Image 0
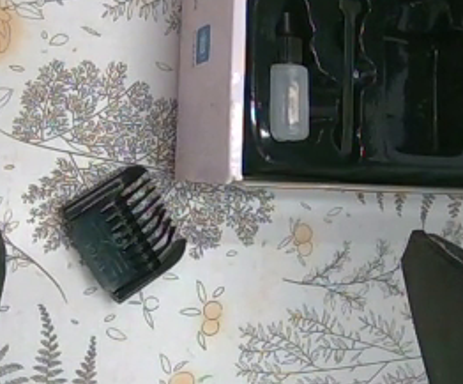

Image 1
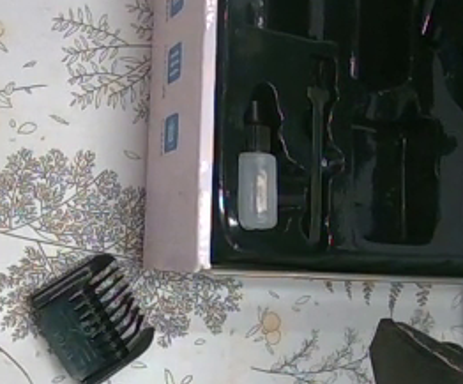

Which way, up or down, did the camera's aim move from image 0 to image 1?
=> up
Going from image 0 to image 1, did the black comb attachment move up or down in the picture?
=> down
